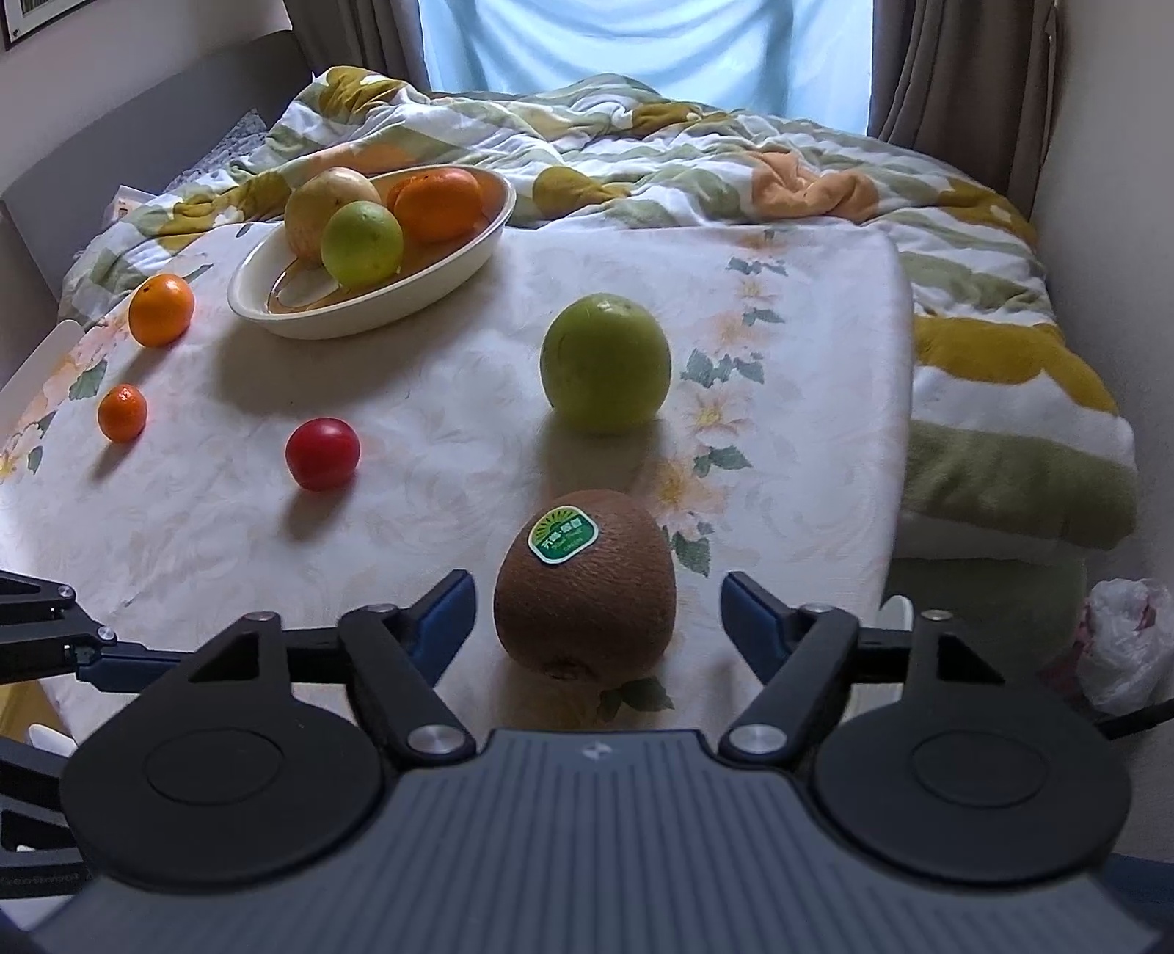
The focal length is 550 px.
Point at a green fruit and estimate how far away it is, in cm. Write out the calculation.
Pixel: (605, 352)
Opposite edges: (605, 293), (605, 433)
Apparent size = 433 - 293 = 140 px
True size ~ 5.3 cm
Depth = focal length * true size / apparent size = 550 * 5.3 / 140 = 20.8 cm
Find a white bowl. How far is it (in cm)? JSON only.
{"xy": [250, 286], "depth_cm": 30.0}
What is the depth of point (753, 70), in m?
1.13
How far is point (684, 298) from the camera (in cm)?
28.1
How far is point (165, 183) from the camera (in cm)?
98.8
